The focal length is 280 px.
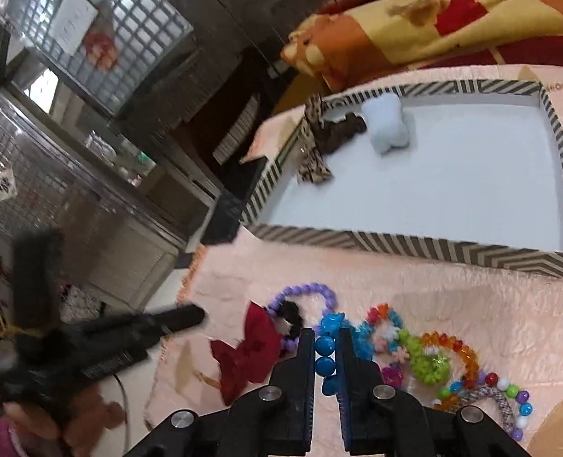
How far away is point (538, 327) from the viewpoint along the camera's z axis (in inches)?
4.88

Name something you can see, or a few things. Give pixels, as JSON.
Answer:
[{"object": "blue bead bracelet", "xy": [325, 352]}]

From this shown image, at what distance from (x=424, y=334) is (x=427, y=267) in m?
0.056

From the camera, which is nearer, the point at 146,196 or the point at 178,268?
the point at 146,196

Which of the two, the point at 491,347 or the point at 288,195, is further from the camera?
the point at 288,195

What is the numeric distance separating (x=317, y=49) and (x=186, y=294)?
0.410 m

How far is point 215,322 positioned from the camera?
31.6 cm

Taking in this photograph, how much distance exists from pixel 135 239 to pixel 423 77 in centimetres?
214.7

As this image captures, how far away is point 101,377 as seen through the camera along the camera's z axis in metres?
0.120

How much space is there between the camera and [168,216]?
2096mm

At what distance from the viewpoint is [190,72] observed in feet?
2.618

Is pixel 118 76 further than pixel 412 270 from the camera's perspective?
Yes

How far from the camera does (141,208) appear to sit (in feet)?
6.306

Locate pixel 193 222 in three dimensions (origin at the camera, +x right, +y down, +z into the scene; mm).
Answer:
(-718, -64, 2243)

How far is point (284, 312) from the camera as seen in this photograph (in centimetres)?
25.5

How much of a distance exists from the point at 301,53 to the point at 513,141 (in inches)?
13.21

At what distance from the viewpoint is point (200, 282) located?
37.6 cm

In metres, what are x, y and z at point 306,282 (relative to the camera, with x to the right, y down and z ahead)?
(0.024, 0.052, 0.270)
